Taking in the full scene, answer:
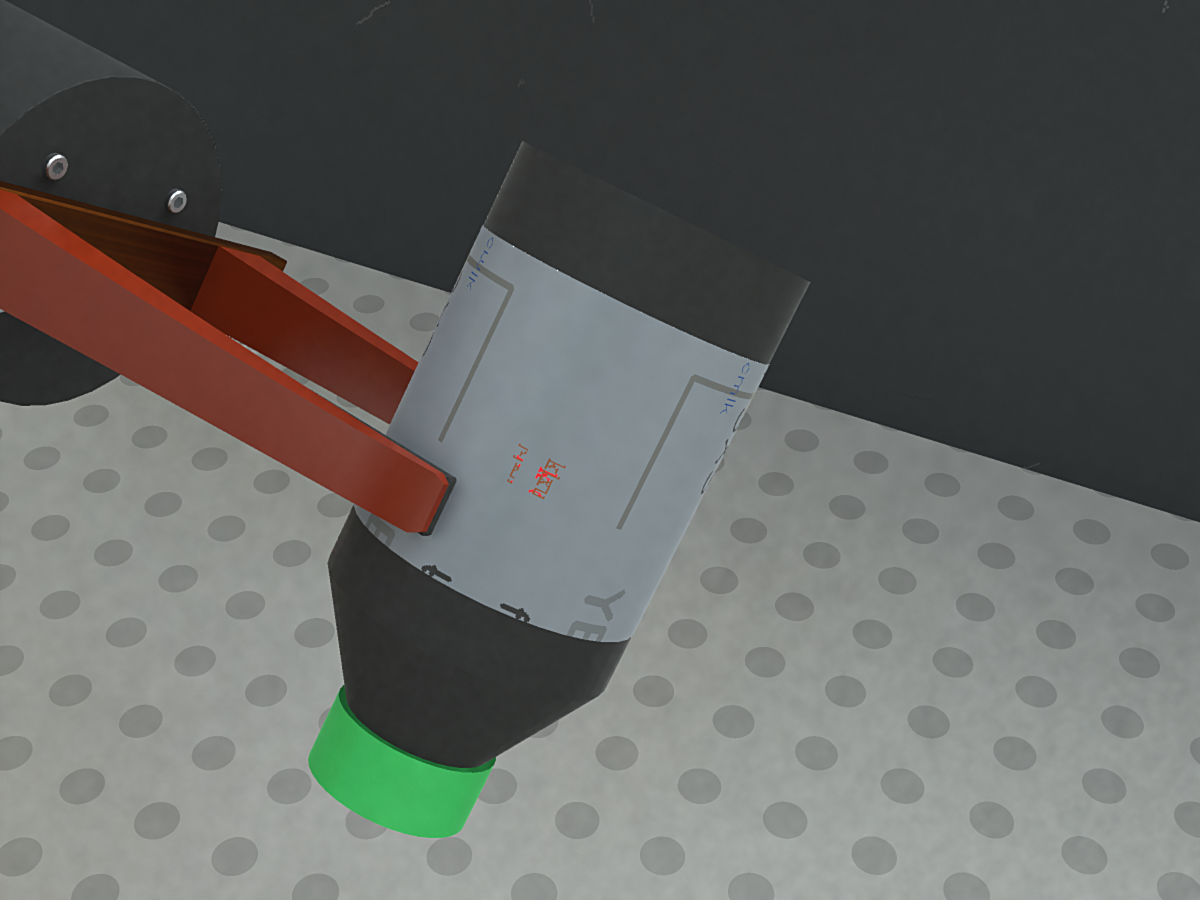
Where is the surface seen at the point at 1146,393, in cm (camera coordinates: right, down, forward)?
(17.7, -1.8, 50.2)

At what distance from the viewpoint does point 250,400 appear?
0.801 feet

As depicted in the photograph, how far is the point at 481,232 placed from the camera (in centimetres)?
25.1

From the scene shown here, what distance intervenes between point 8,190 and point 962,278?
1.057 feet

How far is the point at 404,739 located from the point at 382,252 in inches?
15.22

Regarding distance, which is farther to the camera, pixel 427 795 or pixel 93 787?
pixel 93 787

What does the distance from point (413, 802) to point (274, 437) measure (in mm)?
66

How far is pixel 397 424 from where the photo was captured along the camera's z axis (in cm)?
25.3

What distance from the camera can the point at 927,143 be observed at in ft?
1.59

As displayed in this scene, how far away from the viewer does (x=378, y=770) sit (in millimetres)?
257

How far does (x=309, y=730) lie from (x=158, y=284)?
174mm

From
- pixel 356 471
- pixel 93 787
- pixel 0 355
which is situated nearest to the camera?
pixel 356 471

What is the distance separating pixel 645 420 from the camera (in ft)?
0.78

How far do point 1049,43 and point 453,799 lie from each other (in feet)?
0.98

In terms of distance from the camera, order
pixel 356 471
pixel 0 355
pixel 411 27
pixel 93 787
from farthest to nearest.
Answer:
pixel 411 27 → pixel 93 787 → pixel 0 355 → pixel 356 471

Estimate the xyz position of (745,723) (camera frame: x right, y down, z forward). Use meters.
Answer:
(0.043, 0.080, 0.454)

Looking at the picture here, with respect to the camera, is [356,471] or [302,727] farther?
[302,727]

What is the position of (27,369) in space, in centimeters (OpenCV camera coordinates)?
(-11.4, -1.6, 30.8)

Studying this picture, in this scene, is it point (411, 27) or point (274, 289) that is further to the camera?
point (411, 27)

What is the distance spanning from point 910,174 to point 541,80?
13.2 centimetres

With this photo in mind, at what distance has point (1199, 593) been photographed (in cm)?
49.8

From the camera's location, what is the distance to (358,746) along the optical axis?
10.18 inches

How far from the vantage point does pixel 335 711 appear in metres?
0.27
